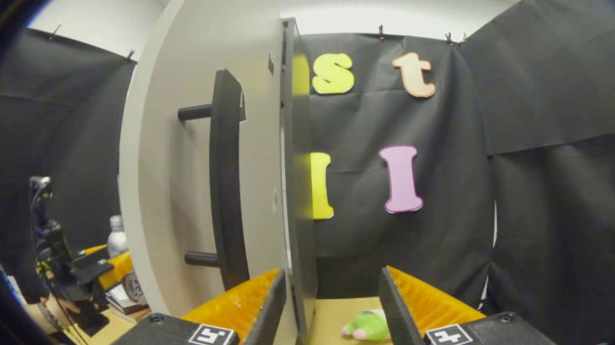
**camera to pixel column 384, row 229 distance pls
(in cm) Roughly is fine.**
That's 76 cm.

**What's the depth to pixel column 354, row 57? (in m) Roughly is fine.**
Close to 0.81 m.

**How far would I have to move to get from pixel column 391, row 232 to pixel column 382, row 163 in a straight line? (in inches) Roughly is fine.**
Just about 11 in.

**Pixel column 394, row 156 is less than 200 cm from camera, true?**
Yep.

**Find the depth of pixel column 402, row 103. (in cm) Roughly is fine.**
Maybe 78 cm.

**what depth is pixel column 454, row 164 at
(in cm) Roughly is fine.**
77 cm, roughly.

